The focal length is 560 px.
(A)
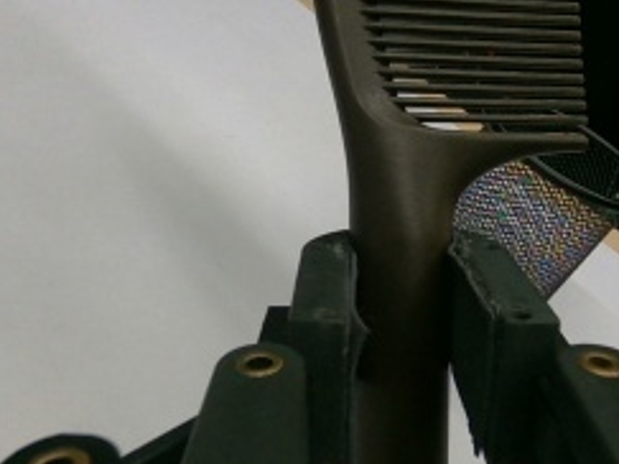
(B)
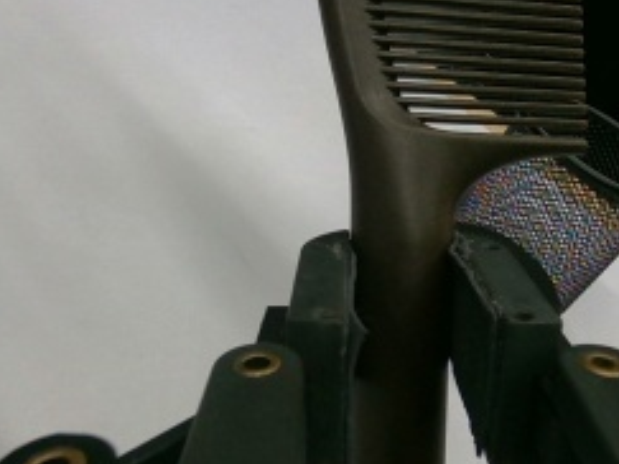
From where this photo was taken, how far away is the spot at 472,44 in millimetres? 87 mm
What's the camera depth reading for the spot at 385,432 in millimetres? 85 mm
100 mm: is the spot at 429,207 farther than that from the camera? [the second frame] No
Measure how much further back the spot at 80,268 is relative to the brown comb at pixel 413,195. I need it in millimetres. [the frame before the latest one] 148 mm
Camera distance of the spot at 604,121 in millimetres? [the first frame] 1708 mm
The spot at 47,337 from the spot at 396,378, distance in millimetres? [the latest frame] 152 mm
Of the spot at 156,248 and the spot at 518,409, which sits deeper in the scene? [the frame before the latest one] The spot at 156,248
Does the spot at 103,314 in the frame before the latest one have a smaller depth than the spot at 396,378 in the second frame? No
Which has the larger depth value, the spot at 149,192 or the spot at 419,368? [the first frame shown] The spot at 149,192
